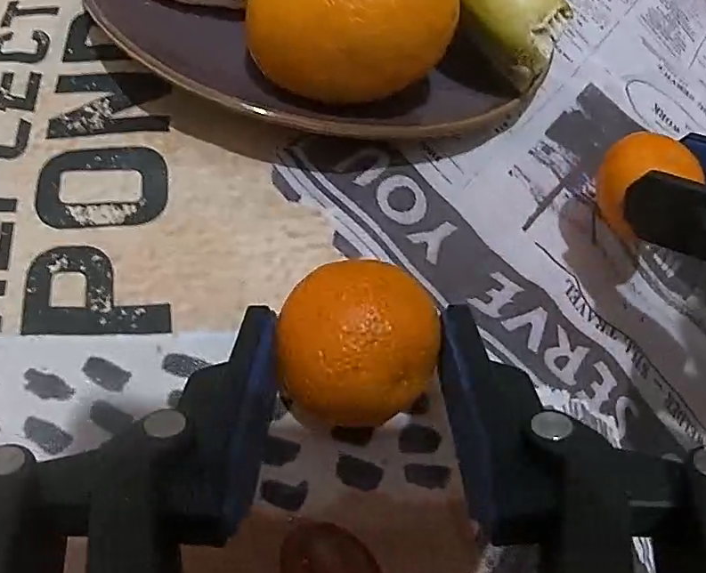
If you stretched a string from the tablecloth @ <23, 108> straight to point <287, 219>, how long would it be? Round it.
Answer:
4 in
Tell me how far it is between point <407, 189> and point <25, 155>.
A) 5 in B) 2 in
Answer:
A) 5 in
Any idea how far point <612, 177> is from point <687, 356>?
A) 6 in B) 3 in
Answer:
B) 3 in
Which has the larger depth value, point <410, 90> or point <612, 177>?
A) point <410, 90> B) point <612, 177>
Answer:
A) point <410, 90>
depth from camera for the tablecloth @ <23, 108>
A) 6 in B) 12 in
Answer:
A) 6 in
